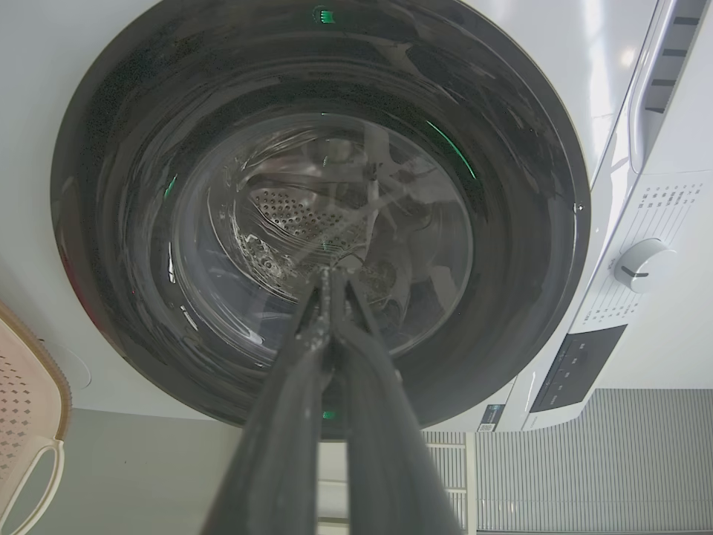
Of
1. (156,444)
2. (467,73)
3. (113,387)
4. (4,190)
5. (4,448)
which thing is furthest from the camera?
(156,444)

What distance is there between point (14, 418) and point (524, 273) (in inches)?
25.35

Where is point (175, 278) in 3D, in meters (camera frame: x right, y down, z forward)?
(-0.198, 0.012, 0.389)

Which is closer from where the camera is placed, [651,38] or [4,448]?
[651,38]

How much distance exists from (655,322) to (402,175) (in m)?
0.412

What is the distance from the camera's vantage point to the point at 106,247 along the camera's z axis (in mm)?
348

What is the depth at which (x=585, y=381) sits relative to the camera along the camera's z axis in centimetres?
52.1

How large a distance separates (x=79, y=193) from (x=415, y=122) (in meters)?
0.304

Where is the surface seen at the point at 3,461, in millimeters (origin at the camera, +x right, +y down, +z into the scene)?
(-438, 242, 419)

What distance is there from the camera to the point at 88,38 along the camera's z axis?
0.891 ft

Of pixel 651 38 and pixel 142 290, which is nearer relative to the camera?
pixel 651 38

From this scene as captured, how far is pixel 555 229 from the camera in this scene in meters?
0.321

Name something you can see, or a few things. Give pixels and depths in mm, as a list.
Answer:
- basket (25, 386): 445 mm

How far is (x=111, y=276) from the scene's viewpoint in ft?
1.192

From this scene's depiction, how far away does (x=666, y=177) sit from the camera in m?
0.346

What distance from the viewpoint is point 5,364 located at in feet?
1.386

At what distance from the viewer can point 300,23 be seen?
24.6 cm

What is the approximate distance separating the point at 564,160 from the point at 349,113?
0.579ft
